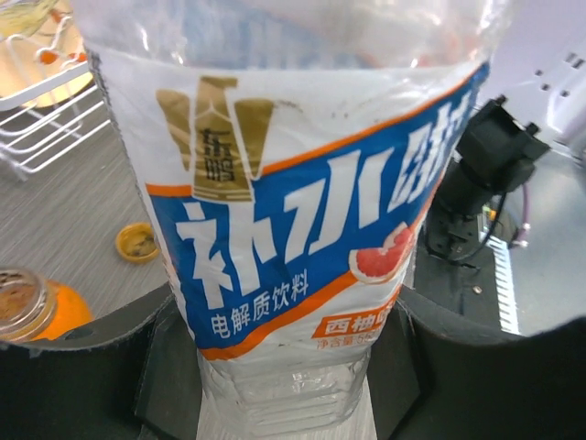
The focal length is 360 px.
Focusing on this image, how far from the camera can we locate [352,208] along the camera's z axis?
6.3 cm

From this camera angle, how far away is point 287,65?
0.052 metres

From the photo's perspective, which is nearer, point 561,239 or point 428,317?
point 428,317

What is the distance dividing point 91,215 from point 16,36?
0.200 metres

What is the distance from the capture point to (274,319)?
0.251 ft

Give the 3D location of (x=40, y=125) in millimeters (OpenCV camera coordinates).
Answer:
(-281, -107, 395)

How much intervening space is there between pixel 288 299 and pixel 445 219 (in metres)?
0.437

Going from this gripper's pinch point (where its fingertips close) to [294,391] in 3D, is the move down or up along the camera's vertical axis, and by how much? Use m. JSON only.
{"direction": "down", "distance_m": 0.029}

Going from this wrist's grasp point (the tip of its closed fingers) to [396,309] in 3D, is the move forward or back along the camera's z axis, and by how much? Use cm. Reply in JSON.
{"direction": "back", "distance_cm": 5.6}

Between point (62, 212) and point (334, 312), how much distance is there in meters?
0.364

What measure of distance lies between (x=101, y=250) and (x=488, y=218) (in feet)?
1.562

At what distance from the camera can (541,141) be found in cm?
36.1

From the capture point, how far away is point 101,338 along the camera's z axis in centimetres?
3.4

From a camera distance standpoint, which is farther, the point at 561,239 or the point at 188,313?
the point at 561,239

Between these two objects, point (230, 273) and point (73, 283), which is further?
point (73, 283)

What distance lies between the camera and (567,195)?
0.585 m

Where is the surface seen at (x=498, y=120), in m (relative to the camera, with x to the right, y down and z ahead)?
(0.222, -0.110, 0.386)

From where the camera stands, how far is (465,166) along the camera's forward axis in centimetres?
43.6

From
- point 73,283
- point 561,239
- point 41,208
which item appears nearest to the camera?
point 73,283

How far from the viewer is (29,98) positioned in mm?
286

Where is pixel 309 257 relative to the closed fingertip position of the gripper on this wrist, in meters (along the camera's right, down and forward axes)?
(0.006, -0.012, -0.081)

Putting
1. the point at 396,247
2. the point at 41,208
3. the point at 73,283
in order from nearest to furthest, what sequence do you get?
1. the point at 396,247
2. the point at 73,283
3. the point at 41,208

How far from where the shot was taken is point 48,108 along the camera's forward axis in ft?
1.349

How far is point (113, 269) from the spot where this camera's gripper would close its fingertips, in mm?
246

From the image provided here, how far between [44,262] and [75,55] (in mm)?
264

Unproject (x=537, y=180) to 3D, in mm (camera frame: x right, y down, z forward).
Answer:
(403, -69, 590)

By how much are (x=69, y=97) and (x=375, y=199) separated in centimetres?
48.4
